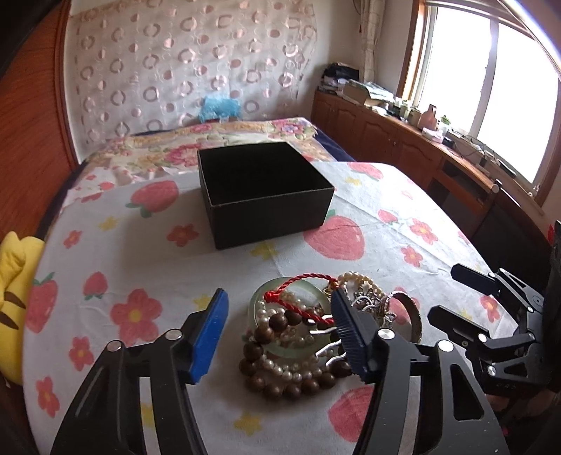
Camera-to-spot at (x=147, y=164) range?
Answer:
about 85cm
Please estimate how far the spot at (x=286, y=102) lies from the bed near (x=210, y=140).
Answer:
about 122cm
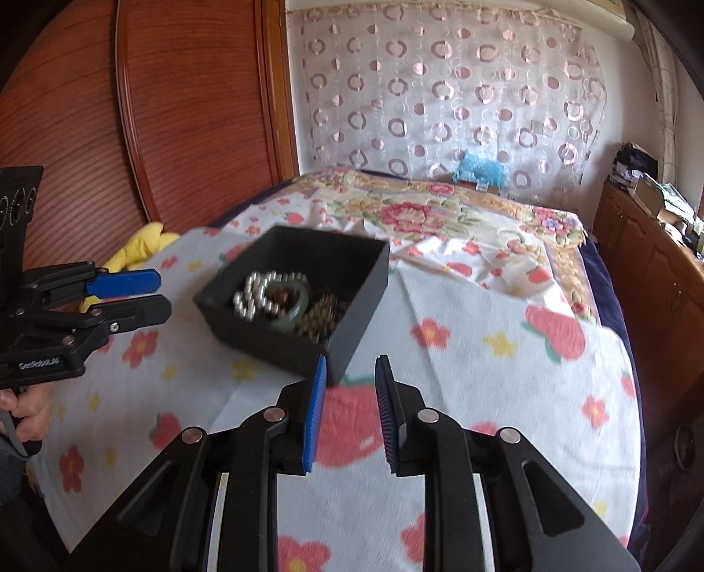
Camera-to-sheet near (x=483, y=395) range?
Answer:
about 18cm
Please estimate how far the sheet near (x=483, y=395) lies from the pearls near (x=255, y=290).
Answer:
about 21cm
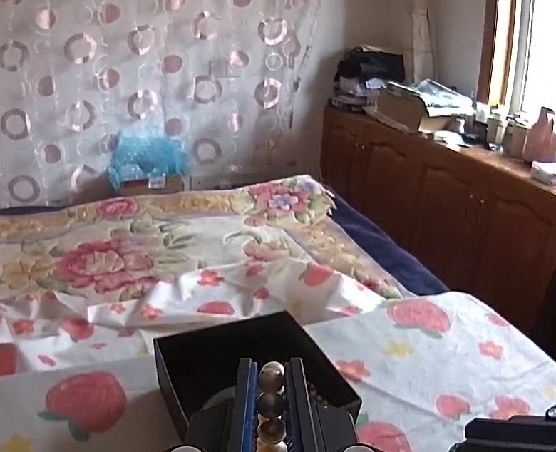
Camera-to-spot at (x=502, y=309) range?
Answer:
about 145cm
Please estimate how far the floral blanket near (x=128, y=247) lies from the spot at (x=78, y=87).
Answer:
about 107cm
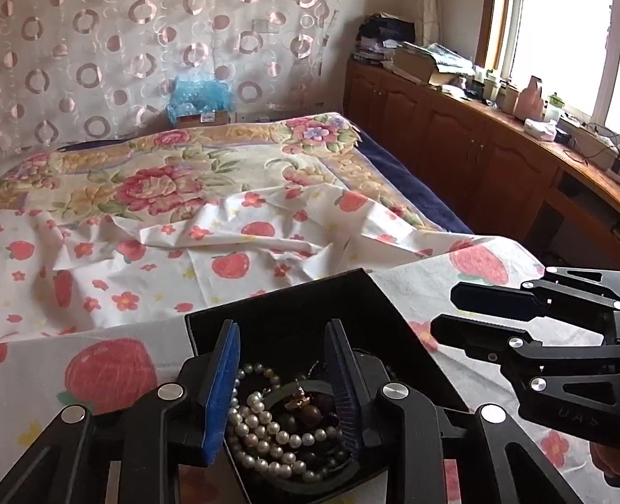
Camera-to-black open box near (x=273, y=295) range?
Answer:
about 21cm
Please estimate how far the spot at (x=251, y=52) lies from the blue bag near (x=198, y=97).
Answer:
about 41cm
